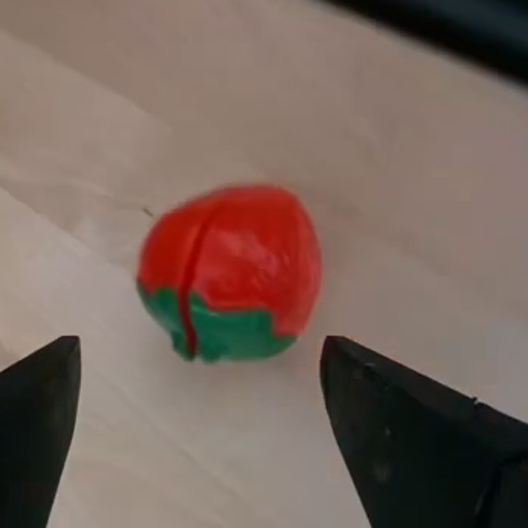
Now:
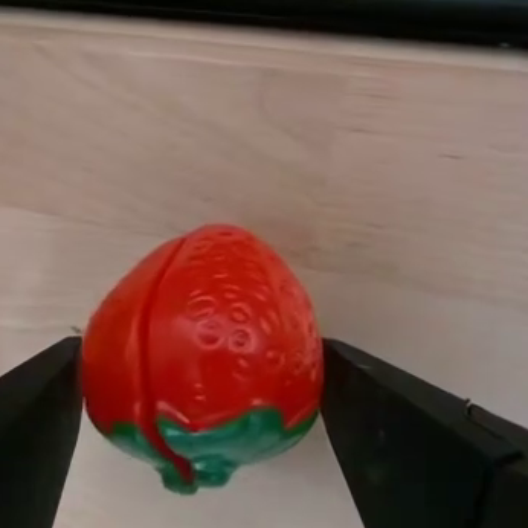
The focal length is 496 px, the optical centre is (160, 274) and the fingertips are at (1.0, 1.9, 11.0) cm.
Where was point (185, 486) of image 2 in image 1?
[188, 353]
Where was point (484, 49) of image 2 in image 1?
out of view
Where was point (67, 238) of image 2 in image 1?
[166, 140]
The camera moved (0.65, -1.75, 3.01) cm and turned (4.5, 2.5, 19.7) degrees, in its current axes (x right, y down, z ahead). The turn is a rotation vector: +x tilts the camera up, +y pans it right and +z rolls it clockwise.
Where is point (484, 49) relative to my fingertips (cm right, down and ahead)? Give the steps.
Same point in image 1: out of view, so can't triangulate
Depth ≈ 9.8 cm
Right of the camera = (x - centre x) * depth / focal length = (484 - 160) * 9.8 / 496 = 6.4 cm
Down from the camera = (y - centre y) * depth / focal length = (49 - 274) * 9.8 / 496 = -4.4 cm
From the fingertips = (right, down, depth) - fingertips = (6.4, -4.4, 9.8) - (1.0, 1.9, 11.0) = (5.4, -6.3, -1.2) cm
Is that point where the fingertips would close? no
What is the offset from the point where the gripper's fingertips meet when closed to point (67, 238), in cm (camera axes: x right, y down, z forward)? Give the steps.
Same point in image 1: (166, 140)
Lens distortion: small
Corrected for the turn = (166, 140) rotated by (-4.5, -2.5, -19.7) degrees = (107, 189)
Disparity in y = 189 - 238 = -49 px
Pixels from centre = 189 - 274 = -85 px
Depth = (focal length * move down - pixels from centre * move ahead) / disparity = (496 * (-1.75) - (-85) * 3.01) / (-49) = (-868 - (-255.85)) / (-49) = -612.15 / (-49) = 12.5 cm
Right of the camera = (x - centre x) * depth / focal length = (67 - 160) * 12.5 / 496 = -2.3 cm
Down from the camera = (y - centre y) * depth / focal length = (238 - 274) * 12.5 / 496 = -0.9 cm
From the fingertips = (right, down, depth) - fingertips = (-2.3, -0.9, 12.5) - (1.0, 1.9, 11.0) = (-3.3, -2.8, 1.5) cm
Is that point where the fingertips would close? no
